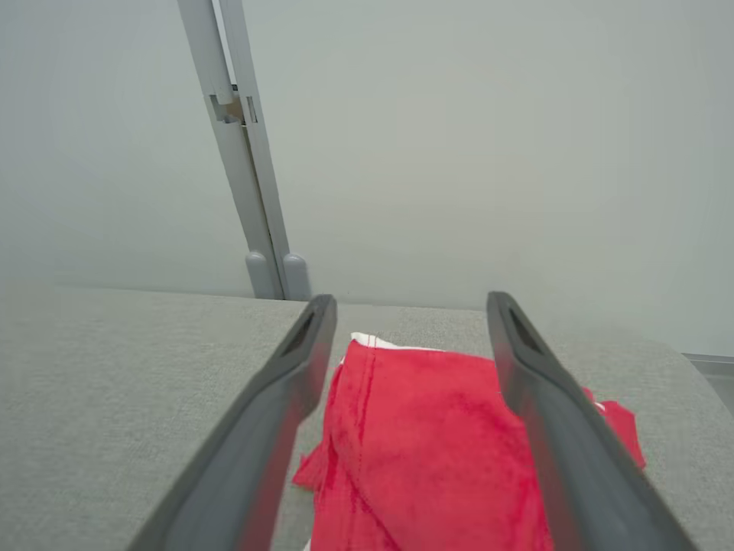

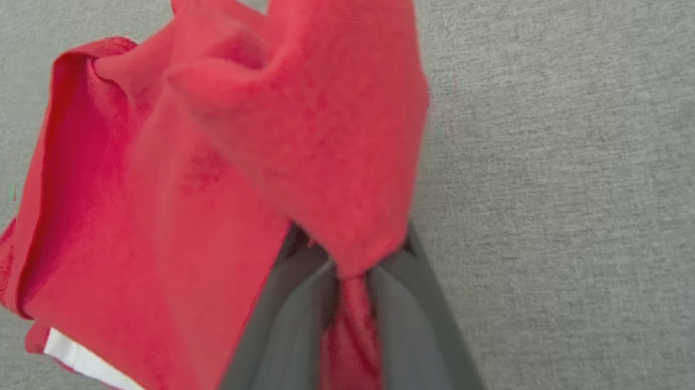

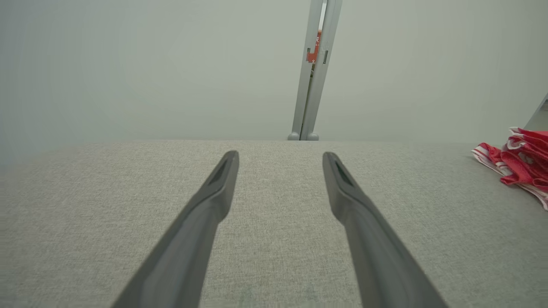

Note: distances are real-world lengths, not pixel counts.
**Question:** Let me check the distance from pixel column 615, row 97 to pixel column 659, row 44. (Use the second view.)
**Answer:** 2.6 centimeters.

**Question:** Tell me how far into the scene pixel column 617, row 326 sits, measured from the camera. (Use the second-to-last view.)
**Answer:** 15.4 centimeters.

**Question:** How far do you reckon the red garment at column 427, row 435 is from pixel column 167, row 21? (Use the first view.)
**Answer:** 57.5 centimeters.

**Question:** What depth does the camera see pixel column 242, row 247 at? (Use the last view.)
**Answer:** 19.0 centimeters.

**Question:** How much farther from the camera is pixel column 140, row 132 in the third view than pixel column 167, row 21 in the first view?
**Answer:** 14.4 centimeters.

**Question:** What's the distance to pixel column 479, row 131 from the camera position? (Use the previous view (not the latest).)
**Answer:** 18.3 centimeters.

